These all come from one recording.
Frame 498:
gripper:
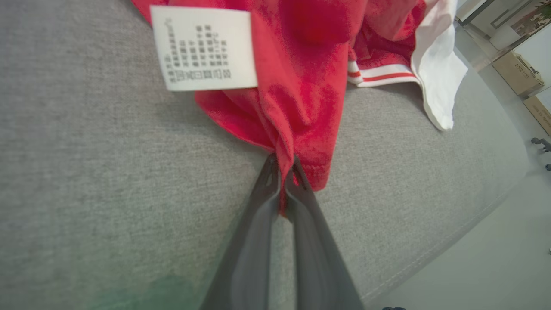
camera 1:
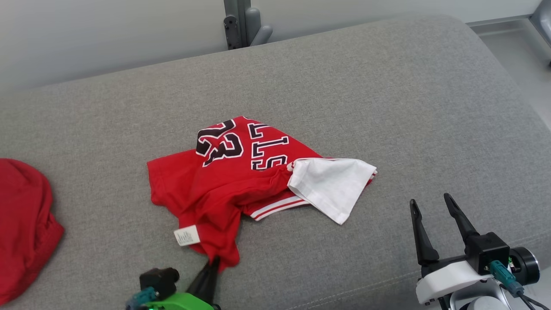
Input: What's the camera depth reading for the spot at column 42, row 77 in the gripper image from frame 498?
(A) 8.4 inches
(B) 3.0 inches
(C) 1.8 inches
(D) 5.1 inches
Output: B
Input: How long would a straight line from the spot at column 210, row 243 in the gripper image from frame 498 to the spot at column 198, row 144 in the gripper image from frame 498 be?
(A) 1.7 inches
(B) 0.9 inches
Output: A
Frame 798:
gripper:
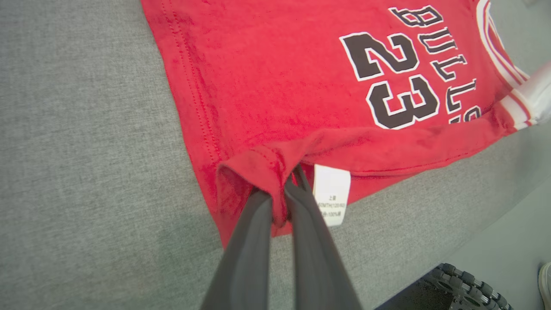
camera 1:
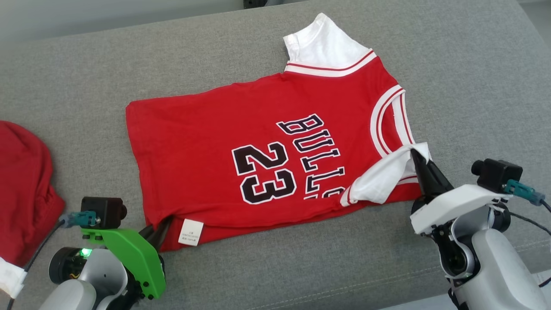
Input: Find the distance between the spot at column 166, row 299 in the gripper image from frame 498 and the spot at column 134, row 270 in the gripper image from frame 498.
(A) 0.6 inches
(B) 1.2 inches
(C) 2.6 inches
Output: A
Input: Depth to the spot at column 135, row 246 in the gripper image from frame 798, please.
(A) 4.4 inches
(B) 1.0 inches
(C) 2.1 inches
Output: A
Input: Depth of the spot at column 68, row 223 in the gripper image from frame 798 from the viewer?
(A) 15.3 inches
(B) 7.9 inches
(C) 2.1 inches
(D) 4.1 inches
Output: D
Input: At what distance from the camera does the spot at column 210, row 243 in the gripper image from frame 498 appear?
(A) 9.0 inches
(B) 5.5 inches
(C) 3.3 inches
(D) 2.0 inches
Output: C
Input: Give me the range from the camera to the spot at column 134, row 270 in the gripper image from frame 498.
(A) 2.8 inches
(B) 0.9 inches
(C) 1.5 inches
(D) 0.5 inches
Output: A
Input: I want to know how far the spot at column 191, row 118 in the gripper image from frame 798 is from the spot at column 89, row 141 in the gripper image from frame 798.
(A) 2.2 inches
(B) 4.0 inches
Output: A
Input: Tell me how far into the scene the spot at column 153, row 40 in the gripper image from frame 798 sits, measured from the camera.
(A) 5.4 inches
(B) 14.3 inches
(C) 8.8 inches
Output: A
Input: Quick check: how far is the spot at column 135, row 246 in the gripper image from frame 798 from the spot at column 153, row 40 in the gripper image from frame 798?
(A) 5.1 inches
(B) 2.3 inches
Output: A
